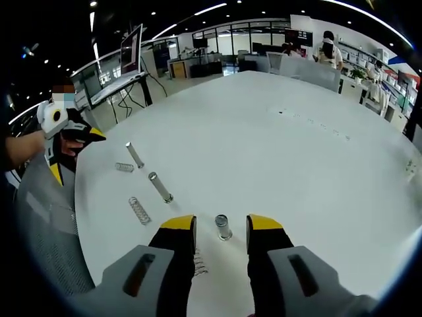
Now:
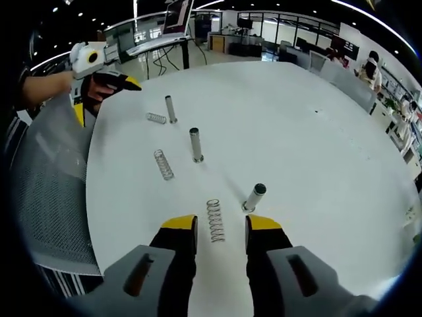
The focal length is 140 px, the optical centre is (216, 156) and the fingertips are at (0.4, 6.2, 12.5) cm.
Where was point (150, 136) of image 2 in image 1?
[122, 186]
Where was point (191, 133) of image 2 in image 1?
[150, 178]
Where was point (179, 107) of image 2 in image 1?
[144, 149]
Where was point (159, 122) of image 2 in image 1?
[127, 171]
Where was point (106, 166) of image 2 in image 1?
[92, 222]
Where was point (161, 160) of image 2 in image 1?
[137, 207]
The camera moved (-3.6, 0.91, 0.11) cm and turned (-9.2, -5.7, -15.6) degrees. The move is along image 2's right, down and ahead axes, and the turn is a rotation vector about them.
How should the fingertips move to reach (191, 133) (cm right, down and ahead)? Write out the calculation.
Same point in image 1: (150, 178)
Lens distortion: too large to triangulate
Depth ≈ 16.8 cm
Right of the camera = (x - centre x) · depth / focal length = (191 - 216) · 16.8 / 140 = -3.0 cm
Down from the camera = (y - centre y) · depth / focal length = (133 - 156) · 16.8 / 140 = -2.8 cm
Offset = (right, down, depth) - fingertips = (-3.0, -2.8, 16.8) - (0.4, 6.2, 12.5) = (-3.4, -9.0, 4.3) cm
If I closed now, would that point be between the fingertips? no
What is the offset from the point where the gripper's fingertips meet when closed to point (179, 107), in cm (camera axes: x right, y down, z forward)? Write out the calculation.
Same point in image 1: (144, 149)
Lens distortion: too large to triangulate
Depth ≈ 30.8 cm
Right of the camera ≈ -8.7 cm
Down from the camera ≈ -11.6 cm
Offset = (right, down, depth) - fingertips = (-8.7, -11.6, 30.8) - (0.4, 6.2, 12.5) = (-9.1, -17.8, 18.3) cm
If I closed now, would that point be between the fingertips? no
